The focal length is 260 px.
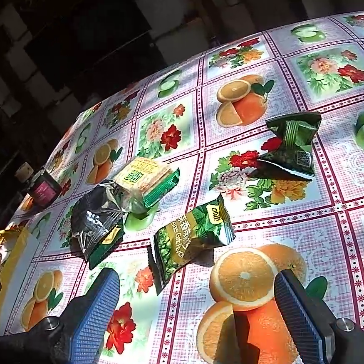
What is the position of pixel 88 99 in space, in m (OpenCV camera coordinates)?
(-1.029, -0.920, 2.581)

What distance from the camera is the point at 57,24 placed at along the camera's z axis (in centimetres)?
198.7

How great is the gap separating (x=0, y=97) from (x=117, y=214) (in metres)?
3.371

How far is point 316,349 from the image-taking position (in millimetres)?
59

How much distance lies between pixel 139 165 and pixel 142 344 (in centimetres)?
20.6

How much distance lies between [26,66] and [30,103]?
48.1 cm

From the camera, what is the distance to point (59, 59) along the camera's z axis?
2.255 m

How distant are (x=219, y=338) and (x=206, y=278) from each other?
0.047 metres

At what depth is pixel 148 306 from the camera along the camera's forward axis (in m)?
0.178

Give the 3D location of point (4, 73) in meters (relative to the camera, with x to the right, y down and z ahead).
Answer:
(-2.171, -1.370, 2.361)

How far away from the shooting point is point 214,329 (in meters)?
0.140

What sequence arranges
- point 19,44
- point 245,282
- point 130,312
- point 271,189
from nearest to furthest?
point 245,282
point 130,312
point 271,189
point 19,44

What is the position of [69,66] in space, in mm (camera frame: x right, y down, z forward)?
(-1187, -1231, 2308)

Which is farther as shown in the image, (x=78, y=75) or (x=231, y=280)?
(x=78, y=75)

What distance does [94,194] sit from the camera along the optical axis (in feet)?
0.927

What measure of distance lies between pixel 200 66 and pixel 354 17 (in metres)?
0.294

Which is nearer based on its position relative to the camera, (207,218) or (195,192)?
(207,218)

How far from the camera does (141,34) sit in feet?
6.815

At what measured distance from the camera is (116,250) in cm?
24.3

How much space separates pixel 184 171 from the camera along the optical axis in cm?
28.8

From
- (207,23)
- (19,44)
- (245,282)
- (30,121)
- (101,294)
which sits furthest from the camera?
(30,121)

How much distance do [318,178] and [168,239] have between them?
0.433 feet

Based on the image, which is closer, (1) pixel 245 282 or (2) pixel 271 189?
(1) pixel 245 282
